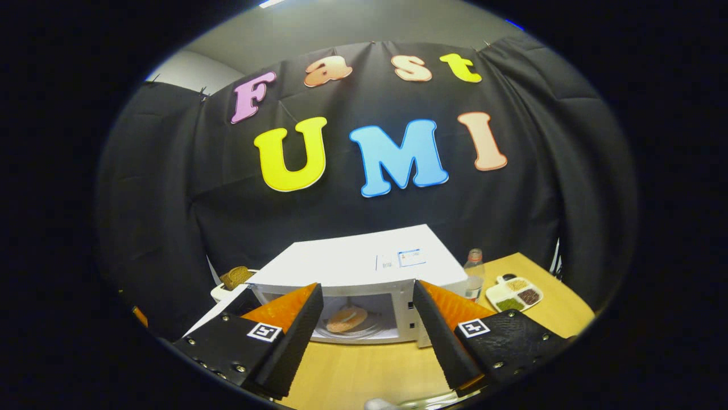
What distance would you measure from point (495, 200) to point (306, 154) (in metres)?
0.80

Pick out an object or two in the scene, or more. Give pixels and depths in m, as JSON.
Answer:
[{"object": "microwave", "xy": [352, 262], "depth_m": 0.344}, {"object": "bottle", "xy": [473, 268], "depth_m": 0.340}, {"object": "food", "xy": [344, 320], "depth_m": 0.338}]

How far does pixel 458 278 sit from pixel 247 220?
0.81m

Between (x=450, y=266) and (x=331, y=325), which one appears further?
(x=331, y=325)

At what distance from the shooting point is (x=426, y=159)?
0.64 meters

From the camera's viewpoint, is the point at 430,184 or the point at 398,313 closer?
the point at 398,313

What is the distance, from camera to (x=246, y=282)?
27.9 cm

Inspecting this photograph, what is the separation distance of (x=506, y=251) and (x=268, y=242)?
106.4 cm

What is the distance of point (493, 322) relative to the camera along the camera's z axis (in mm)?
58

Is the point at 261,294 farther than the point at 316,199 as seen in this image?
No

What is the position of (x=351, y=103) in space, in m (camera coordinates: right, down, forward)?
(-0.056, -0.493, 0.630)

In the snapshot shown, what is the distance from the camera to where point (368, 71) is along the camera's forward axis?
1.994 feet

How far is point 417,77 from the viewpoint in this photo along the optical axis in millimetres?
598

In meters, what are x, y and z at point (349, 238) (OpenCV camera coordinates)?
(-0.045, 0.097, 0.516)

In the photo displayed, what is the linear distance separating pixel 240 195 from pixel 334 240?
1.715ft

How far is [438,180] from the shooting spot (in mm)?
638

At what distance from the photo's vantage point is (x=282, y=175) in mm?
664

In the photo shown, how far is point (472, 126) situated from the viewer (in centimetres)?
60.0
